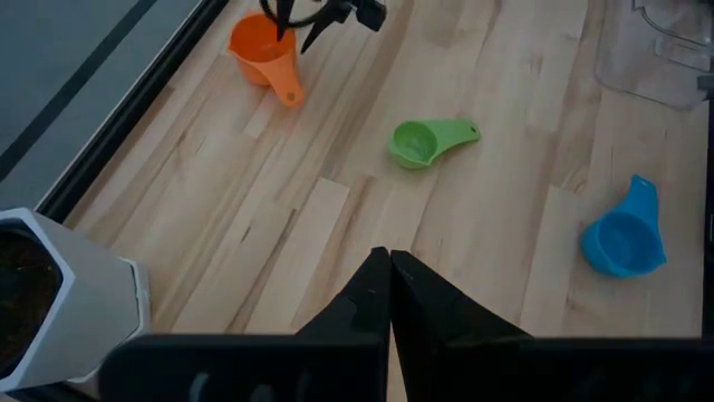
> If the camera image is displayed rotated a half-turn, which side, left or right, would the light blue cup at pixel (623, 237) be on relative to the green measuring cup at pixel (422, 142)?
(1) left
(2) right
1
> Seen from the wrist camera, if the gripper carried a box over to the light blue cup at pixel (623, 237), which way would the gripper move, right or left?
(1) left
(2) right
2
> Sweeping upward from the bottom border of the picture, would the green measuring cup at pixel (422, 142) be reached after the light blue cup at pixel (623, 237)?
(1) yes
(2) no
1
